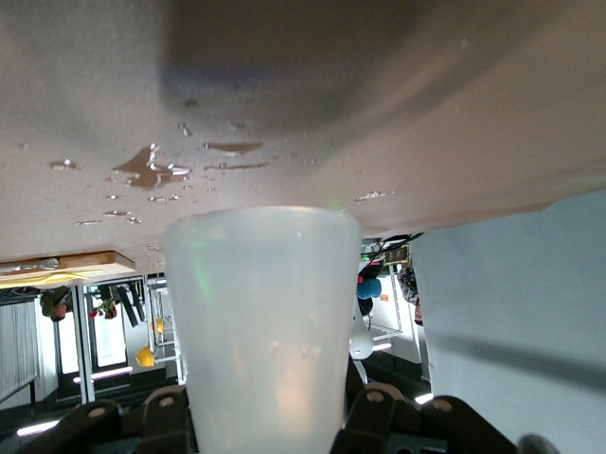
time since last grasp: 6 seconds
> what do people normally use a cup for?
it's normally used for holding drinks.
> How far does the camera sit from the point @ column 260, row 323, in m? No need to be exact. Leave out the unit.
0.11
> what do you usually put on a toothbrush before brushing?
some toothpaste
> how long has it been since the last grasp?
it's been 6 seconds since the last grasp.
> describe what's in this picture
an upside-down view of a cloudy white cup between black gripper fingers, near a surface with spilled liquid on it and a cluttered room behind.
